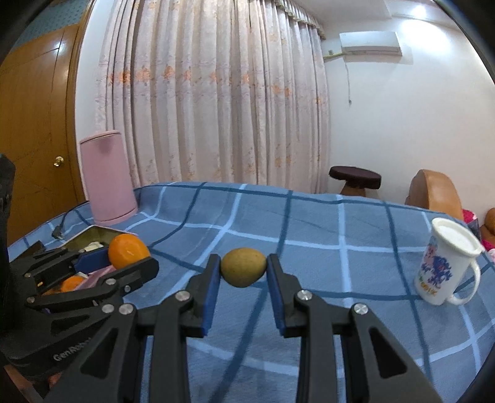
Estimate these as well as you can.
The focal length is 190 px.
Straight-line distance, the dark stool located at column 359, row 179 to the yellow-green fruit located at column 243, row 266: 197.0 cm.
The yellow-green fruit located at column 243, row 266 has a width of 2.8 cm.
